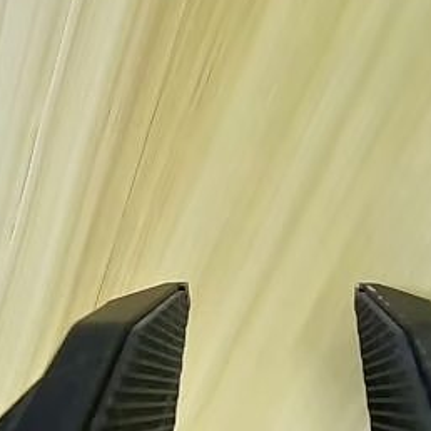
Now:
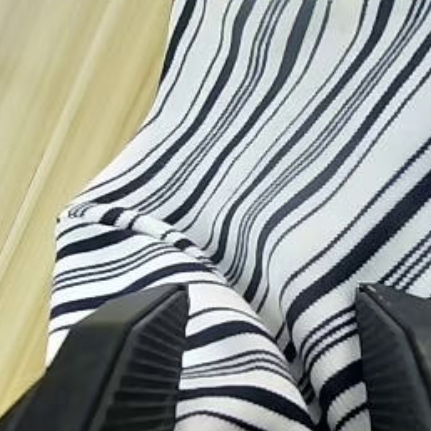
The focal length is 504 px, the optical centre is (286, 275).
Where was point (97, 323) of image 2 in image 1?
on the gripper
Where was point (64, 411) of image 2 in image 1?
on the gripper
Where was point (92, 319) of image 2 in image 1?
on the gripper
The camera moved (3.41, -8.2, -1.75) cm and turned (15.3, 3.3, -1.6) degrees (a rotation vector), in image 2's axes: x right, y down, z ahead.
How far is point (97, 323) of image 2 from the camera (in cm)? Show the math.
Same point in image 1: it moves with the camera, so can't triangulate
Estimated depth ≈ 7.5 cm
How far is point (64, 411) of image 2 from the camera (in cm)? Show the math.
Same point in image 1: it moves with the camera, so can't triangulate
Estimated depth ≈ 6.1 cm
